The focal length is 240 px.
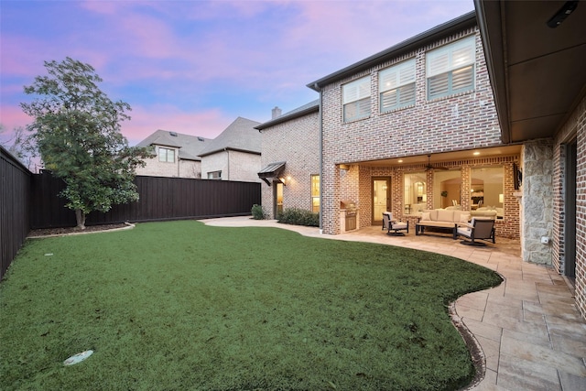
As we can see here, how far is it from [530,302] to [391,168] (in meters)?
8.32

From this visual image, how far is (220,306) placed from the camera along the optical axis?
296 cm

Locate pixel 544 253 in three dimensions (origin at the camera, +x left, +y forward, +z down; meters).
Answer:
(-5.28, 5.09, 1.21)

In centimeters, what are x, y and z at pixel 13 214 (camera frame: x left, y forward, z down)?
(626, 542, 43)

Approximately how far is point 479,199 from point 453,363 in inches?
365

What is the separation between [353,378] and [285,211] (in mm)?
10645

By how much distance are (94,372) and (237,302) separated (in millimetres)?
1470

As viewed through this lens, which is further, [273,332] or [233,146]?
[233,146]

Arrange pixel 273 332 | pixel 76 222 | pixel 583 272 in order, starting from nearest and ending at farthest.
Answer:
pixel 273 332, pixel 583 272, pixel 76 222

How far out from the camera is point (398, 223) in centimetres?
876

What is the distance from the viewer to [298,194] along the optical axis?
12.1 meters

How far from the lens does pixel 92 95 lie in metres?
9.36

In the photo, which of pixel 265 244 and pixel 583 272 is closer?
pixel 583 272

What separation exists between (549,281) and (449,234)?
4935 millimetres

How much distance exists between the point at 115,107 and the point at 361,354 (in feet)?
39.9

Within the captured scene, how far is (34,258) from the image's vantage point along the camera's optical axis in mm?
5309

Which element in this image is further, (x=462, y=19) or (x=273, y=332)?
(x=462, y=19)

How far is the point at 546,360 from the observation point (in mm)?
2045

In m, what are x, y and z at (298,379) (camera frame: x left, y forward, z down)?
(-0.04, 1.74, 1.32)

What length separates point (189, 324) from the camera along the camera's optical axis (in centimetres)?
252

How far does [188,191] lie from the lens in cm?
1416

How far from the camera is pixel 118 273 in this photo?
170 inches

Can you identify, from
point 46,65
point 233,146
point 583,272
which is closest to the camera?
point 583,272
